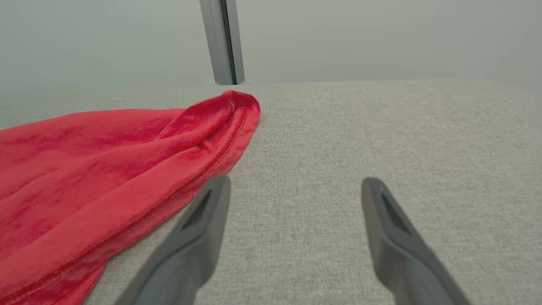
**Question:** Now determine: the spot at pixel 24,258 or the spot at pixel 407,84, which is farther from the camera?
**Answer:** the spot at pixel 407,84

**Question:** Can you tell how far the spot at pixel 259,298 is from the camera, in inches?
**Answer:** It's about 6.7 in away.

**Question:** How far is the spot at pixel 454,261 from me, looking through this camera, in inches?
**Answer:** I'd estimate 6.9 in.

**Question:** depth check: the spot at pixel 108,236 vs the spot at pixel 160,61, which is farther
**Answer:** The more distant is the spot at pixel 160,61.

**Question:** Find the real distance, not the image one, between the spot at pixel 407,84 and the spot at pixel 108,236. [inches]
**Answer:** 13.7 in or so.

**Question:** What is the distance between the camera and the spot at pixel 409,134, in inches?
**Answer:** It's about 11.2 in away.

